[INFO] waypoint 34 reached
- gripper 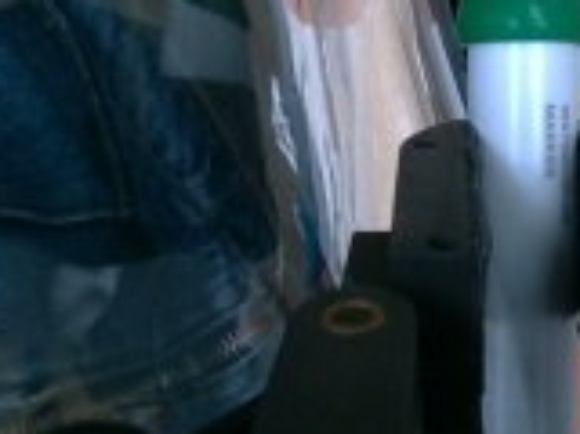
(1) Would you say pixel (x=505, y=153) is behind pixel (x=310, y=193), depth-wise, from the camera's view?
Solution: no
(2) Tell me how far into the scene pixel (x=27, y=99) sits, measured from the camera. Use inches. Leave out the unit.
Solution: 9.4
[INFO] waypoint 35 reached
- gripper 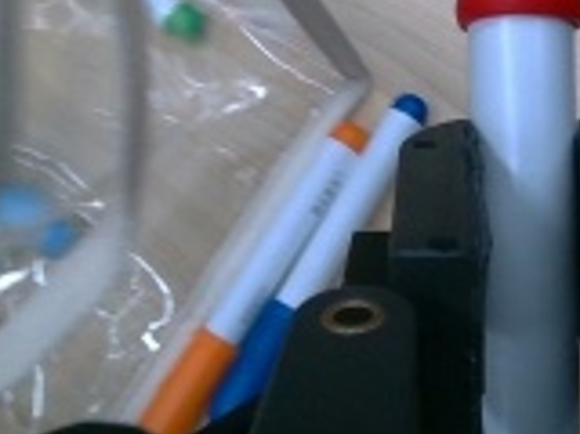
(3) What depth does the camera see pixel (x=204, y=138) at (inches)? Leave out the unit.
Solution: 12.5
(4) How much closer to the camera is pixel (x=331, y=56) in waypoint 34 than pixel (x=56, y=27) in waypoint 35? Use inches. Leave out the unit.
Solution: 4.9
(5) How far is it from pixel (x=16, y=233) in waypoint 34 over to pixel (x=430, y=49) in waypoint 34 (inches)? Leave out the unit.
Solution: 4.8
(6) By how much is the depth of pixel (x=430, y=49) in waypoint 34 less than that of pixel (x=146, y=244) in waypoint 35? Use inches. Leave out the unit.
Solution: 4.3
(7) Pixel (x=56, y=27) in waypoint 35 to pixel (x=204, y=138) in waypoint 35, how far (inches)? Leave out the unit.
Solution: 3.2
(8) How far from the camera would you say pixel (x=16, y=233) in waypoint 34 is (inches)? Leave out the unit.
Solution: 9.1
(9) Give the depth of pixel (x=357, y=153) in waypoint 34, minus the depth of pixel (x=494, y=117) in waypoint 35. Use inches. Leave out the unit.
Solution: 4.5
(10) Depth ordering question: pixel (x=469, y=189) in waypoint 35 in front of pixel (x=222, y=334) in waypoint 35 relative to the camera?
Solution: yes
